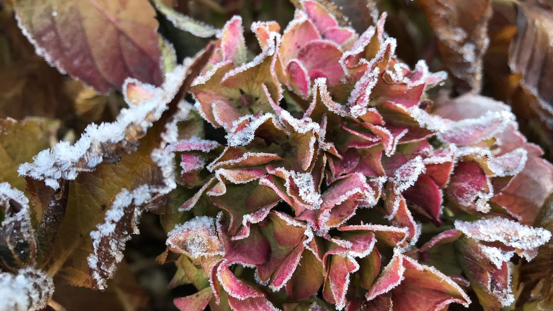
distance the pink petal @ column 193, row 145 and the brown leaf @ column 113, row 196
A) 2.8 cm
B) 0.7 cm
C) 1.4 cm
A)
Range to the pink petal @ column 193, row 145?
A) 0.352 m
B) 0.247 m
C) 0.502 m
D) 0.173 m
D)
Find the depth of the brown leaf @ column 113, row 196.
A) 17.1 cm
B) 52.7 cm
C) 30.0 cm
A)
